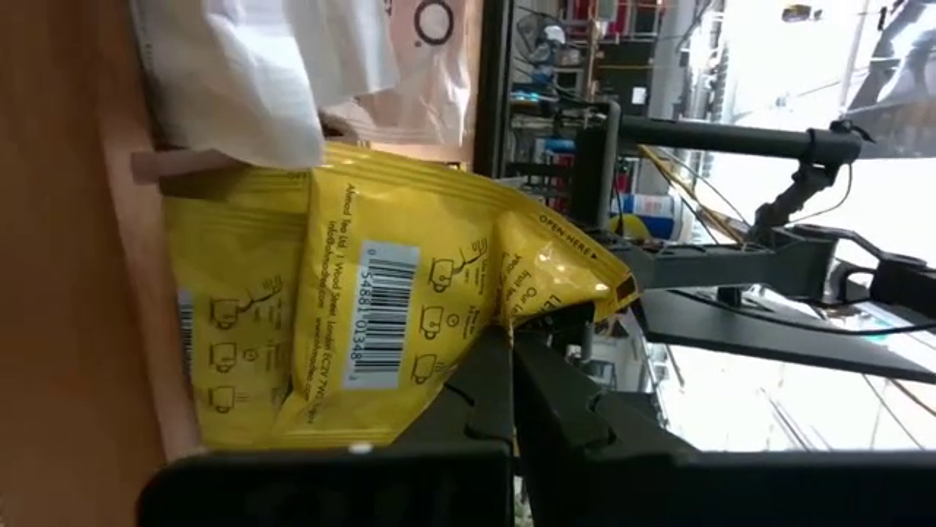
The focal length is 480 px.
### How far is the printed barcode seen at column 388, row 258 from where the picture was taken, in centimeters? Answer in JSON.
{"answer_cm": 9.2}

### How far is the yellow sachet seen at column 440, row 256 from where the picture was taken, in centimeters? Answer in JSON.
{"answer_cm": 9.4}

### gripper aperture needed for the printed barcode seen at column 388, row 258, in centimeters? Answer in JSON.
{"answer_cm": 1.0}

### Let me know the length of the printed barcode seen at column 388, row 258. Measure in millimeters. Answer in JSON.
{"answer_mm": 31}

